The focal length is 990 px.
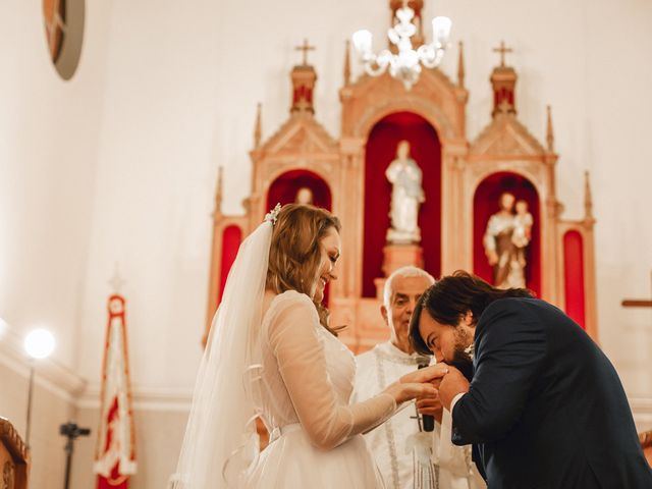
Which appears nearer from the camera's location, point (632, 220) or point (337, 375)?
point (337, 375)

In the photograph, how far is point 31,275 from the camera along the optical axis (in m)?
7.89

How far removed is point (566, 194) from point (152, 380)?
420cm

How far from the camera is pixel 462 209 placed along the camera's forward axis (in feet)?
29.3

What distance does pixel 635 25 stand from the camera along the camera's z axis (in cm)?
980

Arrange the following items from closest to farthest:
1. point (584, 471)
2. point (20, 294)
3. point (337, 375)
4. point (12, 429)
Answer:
point (584, 471)
point (337, 375)
point (12, 429)
point (20, 294)

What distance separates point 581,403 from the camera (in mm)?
2998

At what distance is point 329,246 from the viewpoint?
3623 millimetres

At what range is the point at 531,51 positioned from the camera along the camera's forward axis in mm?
9781

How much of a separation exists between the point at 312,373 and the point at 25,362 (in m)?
4.76

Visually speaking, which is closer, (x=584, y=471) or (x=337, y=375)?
(x=584, y=471)

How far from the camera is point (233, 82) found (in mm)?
9891

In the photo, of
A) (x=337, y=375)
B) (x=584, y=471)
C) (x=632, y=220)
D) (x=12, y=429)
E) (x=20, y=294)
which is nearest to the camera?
(x=584, y=471)

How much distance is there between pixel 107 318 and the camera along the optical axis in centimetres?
927

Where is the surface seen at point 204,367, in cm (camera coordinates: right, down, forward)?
(-47, 47, 379)

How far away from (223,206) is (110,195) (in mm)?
1116

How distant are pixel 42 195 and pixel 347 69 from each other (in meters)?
3.06

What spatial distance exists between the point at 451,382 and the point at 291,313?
596 mm

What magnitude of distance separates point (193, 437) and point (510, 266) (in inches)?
220

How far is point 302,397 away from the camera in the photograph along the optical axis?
328 centimetres

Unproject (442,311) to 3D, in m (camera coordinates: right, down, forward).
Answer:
(0.40, 0.23, 3.44)

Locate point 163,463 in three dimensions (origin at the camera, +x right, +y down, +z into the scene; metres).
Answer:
(-1.44, 1.93, 8.77)

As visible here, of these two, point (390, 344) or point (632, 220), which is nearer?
point (390, 344)
